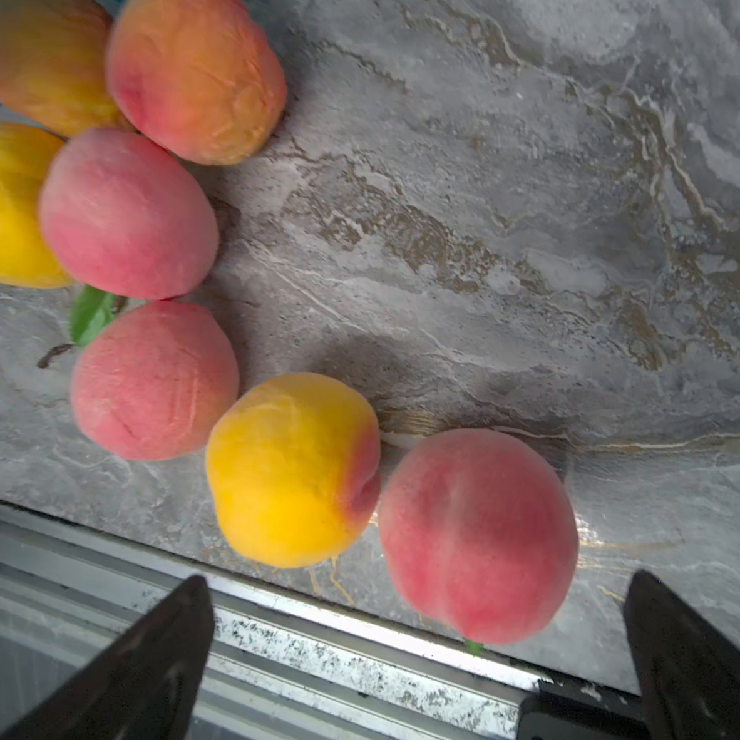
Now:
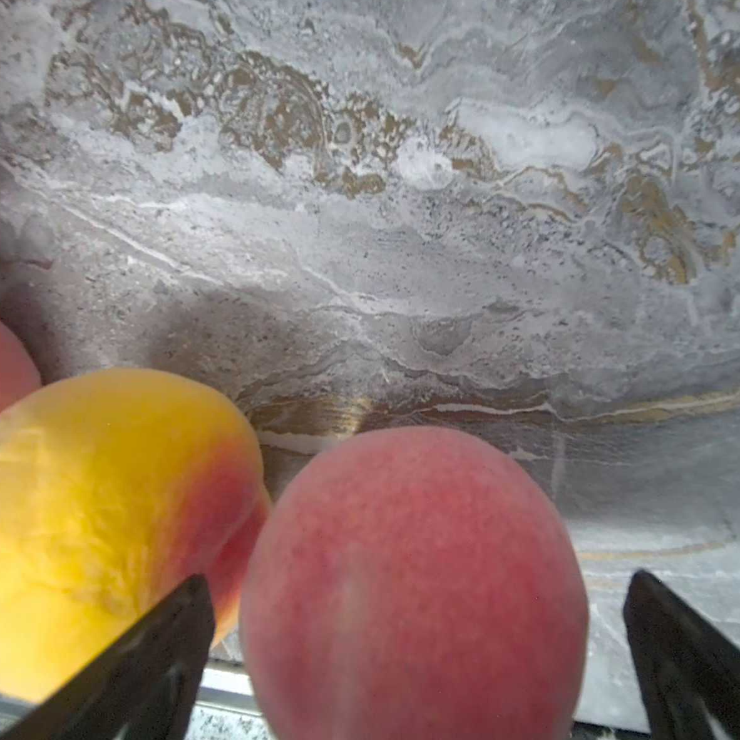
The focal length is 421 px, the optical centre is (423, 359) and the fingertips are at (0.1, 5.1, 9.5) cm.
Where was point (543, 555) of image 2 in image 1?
[560, 519]
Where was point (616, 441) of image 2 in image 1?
[608, 464]
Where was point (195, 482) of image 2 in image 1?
[359, 440]
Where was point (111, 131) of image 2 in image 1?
[317, 235]
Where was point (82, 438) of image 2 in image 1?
[311, 404]
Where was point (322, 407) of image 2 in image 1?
[418, 418]
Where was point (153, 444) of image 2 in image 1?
[342, 414]
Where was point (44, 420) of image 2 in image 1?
[289, 392]
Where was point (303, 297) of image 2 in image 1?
[417, 346]
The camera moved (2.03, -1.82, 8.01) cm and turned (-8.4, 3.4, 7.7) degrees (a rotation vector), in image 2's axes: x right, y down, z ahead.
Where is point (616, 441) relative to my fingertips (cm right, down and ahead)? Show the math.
Match in image 1: (608, 464)
Lens distortion: small, but non-square pixels can throw off triangulation
Depth ≈ 12.8 cm
Right of the camera ≈ 5.9 cm
Down from the camera ≈ 2.3 cm
Offset = (right, down, depth) - fingertips = (5.9, 2.3, 12.8) - (0.1, 5.1, 9.5) = (5.8, -2.8, 3.3) cm
Is that point where the fingertips would close? no
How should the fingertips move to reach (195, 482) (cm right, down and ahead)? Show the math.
Match in image 1: (359, 440)
Lens distortion: small
Without the rotation = (359, 440) rotated by (8.4, -3.4, -7.7) degrees = (342, 387)
Disparity in x = 342 - 195 = 147 px
Pixels from centre = 342 - 423 = -81 px
Depth = (focal length × move right - pixels from centre × move ahead) / disparity = (421 × 2.03 - (-81) × 8.01) / 147 = (854.63 - (-648.81)) / 147 = 1503.44 / 147 = 10.2 cm
Right of the camera ≈ -5.5 cm
Down from the camera ≈ 2.8 cm
Offset = (right, down, depth) - fingertips = (-5.5, 2.8, 10.2) - (0.1, 5.1, 9.5) = (-5.6, -2.3, 0.7) cm
Is that point where the fingertips would close? no
